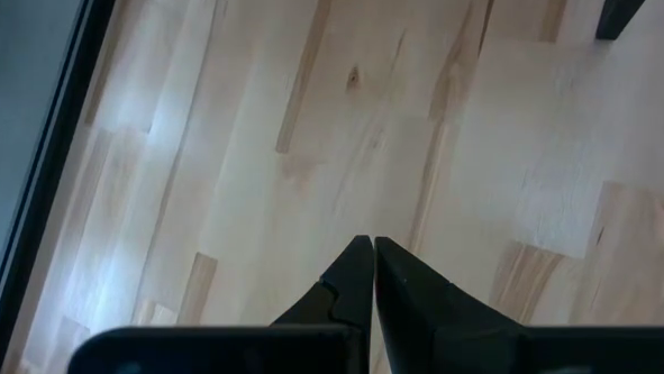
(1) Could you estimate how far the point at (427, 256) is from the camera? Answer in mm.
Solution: About 238 mm.
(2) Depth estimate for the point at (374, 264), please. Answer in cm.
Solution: About 8.6 cm.
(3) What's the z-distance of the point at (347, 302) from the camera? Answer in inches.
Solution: About 2.6 in.
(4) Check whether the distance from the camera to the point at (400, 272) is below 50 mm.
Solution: No.
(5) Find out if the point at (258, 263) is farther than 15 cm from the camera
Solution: Yes.
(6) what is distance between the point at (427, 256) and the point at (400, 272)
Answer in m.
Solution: About 0.169 m.
